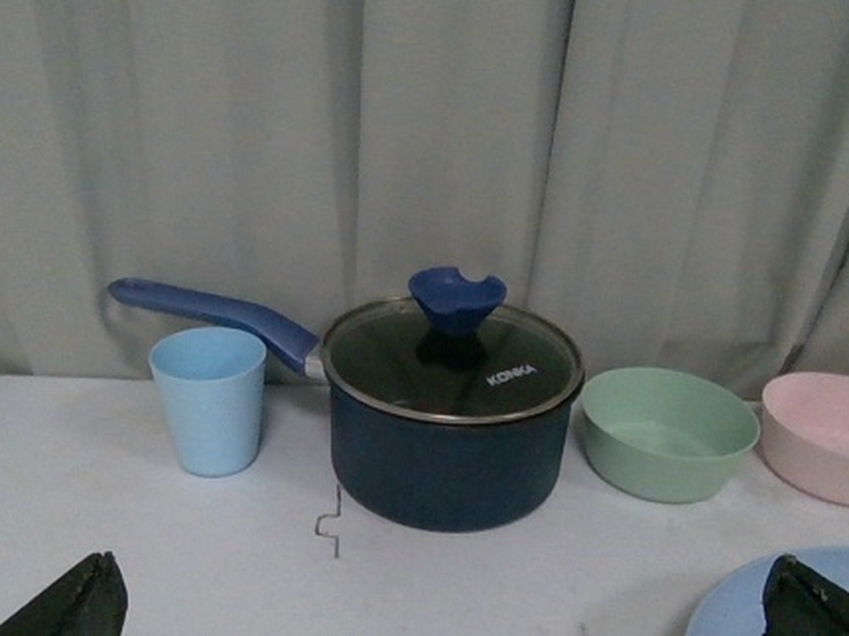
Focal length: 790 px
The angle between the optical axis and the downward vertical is 65°.
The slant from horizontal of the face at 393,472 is 84°.
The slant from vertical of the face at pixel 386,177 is 8°.
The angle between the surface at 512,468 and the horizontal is 85°.
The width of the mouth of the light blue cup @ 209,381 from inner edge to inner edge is 0.068 metres.
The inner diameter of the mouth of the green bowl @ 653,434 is 0.113 metres.
